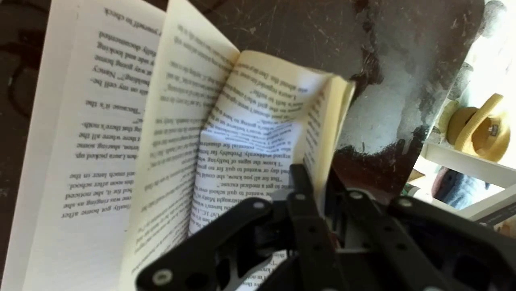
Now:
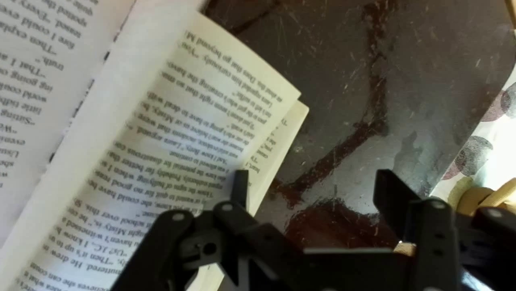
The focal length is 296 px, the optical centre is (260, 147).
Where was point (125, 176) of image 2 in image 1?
[242, 170]
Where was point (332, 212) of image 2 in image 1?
[363, 162]
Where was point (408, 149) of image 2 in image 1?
[409, 104]
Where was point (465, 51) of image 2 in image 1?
[444, 17]
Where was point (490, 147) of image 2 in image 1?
[471, 69]
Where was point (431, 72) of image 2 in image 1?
[420, 41]
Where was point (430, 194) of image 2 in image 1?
[429, 132]
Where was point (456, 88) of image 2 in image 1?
[440, 47]
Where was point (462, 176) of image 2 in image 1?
[449, 101]
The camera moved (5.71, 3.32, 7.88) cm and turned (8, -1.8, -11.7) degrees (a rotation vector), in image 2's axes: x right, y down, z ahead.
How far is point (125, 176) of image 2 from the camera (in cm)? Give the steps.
Same point in image 1: (242, 170)
Lens distortion: small
Without the rotation = (242, 170) rotated by (-8, 1.8, 11.7) degrees = (242, 209)
Disparity in x = 242 − 125 = 117 px
Pixels from centre = 242 − 260 = -18 px
Depth = (focal length × move right − pixels from centre × move ahead) ÷ disparity = (296 × 5.71 − (-18) × 7.88) ÷ 117 = (1690.16 − (-141.84)) ÷ 117 = 1832 ÷ 117 = 15.7 cm
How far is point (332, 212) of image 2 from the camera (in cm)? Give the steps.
Same point in image 1: (363, 162)
Lens distortion: small
Without the rotation = (363, 162) rotated by (-8, 1.8, 11.7) degrees = (366, 227)
Disparity in x = 366 − 332 = 34 px
Pixels from centre = 366 − 260 = 106 px
Depth = (focal length × move right − pixels from centre × move ahead) ÷ disparity = (296 × 5.71 − 106 × 7.88) ÷ 34 = (1690.16 − 835.28) ÷ 34 = 854.88 ÷ 34 = 25.1 cm
